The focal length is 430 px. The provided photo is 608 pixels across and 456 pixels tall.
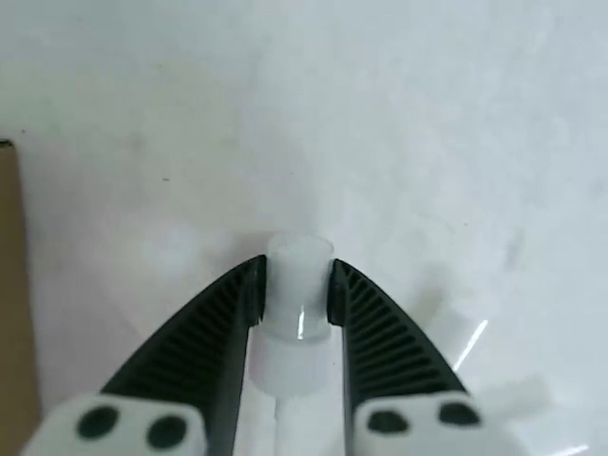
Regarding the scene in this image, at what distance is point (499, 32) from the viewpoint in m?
0.12

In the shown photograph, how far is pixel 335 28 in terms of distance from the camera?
0.12m

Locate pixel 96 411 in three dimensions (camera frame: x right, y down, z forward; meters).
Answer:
(-0.035, 0.033, 0.076)

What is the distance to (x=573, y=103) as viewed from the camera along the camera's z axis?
0.396ft

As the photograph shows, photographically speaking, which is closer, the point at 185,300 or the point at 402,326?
the point at 402,326

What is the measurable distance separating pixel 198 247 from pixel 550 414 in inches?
5.54

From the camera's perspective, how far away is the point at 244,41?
4.56 inches

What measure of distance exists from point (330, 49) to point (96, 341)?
0.12 meters

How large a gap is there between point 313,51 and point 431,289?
3.24 inches

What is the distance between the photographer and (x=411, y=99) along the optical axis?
0.396ft

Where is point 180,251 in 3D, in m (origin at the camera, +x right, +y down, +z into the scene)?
(-0.037, 0.009, 0.137)

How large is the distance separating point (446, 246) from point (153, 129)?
0.10 m

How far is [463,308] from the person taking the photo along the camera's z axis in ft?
0.47

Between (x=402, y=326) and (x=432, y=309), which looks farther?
(x=432, y=309)

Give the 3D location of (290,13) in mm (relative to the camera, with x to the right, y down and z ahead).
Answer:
(-2, -55, 113)

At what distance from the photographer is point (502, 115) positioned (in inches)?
4.80

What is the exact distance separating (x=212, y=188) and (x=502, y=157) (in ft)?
0.28

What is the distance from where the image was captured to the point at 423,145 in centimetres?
12.5

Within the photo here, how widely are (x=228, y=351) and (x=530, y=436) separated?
131 millimetres

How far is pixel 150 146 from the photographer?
0.412 ft
